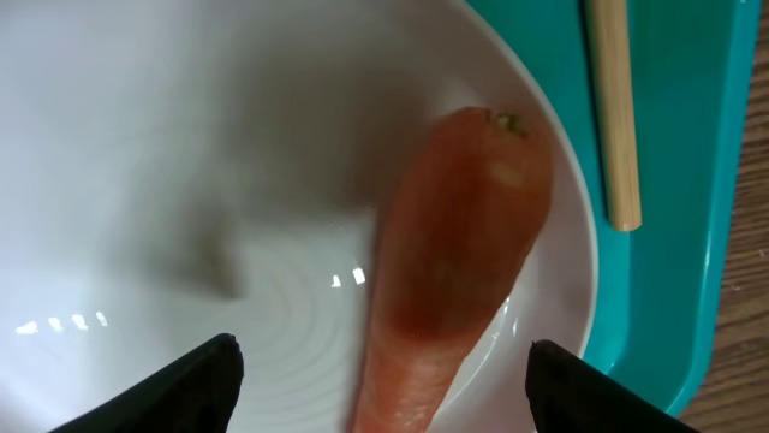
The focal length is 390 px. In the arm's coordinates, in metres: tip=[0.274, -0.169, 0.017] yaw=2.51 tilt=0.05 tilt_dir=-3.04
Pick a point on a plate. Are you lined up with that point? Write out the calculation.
Plate: pixel (214, 122)
Where the gripper would land: (381, 355)
Offset right in the picture ≈ -0.038 m
Offset up in the picture ≈ 0.052 m
Picture right, in the arm's axes = (cos(yaw), sin(yaw)) = (cos(2.51), sin(2.51)) = (-0.807, 0.590)
Picture up, in the arm's axes = (-sin(yaw), cos(yaw)) = (-0.590, -0.807)
Move = offset right · picture right + offset up · picture up = -0.038 · (-0.807, 0.590) + 0.052 · (-0.590, -0.807) = (0.000, -0.064) m
New position = tip + move = (0.274, -0.169) + (0.000, -0.064) = (0.274, -0.233) m
Length of the move = √(0.000² + (-0.064)²) = 0.064 m
Lined up (within 0.02 m)? 0.064 ≥ 0.02, so no
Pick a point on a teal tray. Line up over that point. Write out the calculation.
Teal tray: pixel (692, 35)
Where the gripper would land: (381, 355)
Offset right in the picture ≈ 0.065 m
Offset up in the picture ≈ 0.071 m
Picture right, in the arm's axes = (cos(yaw), sin(yaw)) = (cos(2.51), sin(2.51)) = (-0.807, 0.590)
Picture up, in the arm's axes = (-sin(yaw), cos(yaw)) = (-0.590, -0.807)
Move = offset right · picture right + offset up · picture up = 0.065 · (-0.807, 0.590) + 0.071 · (-0.590, -0.807) = (-0.094, -0.019) m
New position = tip + move = (0.274, -0.169) + (-0.094, -0.019) = (0.180, -0.188) m
Length of the move = √((-0.094)² + (-0.019)²) = 0.096 m
Lined up before moving (within 0.02 m)? 0.096 ≥ 0.02, so no
